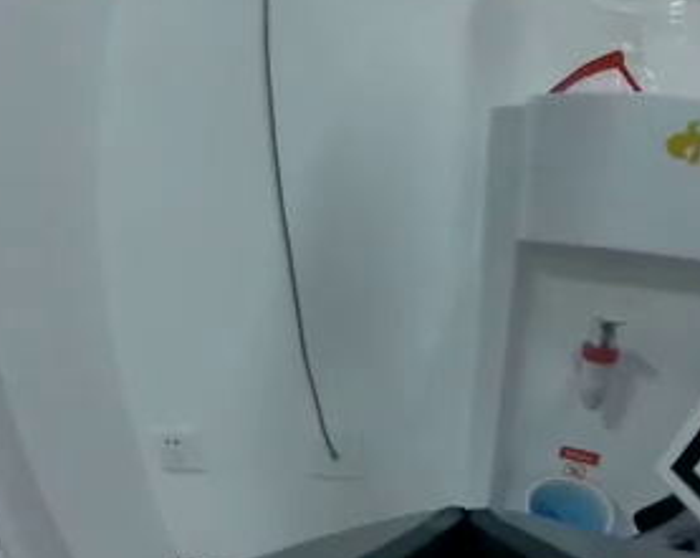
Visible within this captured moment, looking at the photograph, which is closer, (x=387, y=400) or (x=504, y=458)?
(x=504, y=458)

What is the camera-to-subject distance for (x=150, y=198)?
1.793ft

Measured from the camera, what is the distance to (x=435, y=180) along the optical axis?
49.0 cm

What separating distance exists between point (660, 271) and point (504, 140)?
150 mm

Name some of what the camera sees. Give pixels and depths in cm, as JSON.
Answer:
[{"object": "cup", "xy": [572, 508], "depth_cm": 25.7}, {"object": "tap", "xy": [597, 362], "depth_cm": 21.0}]

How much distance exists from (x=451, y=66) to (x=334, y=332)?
0.393 metres

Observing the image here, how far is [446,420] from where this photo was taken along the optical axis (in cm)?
52.3

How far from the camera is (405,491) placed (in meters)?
0.552

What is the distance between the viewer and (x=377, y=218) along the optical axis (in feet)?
1.667

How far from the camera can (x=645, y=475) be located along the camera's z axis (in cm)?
22.8

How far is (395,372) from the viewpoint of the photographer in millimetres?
529

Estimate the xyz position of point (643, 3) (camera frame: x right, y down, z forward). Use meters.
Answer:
(0.232, -0.252, 0.233)

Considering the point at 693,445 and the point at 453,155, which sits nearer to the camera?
the point at 693,445

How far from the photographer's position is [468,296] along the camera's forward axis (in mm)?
499

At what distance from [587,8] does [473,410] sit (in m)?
0.394

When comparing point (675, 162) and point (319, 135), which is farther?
point (319, 135)

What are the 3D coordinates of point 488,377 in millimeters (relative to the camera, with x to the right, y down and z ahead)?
(107, 77, 275)

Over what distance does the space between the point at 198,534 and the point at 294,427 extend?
0.348 metres
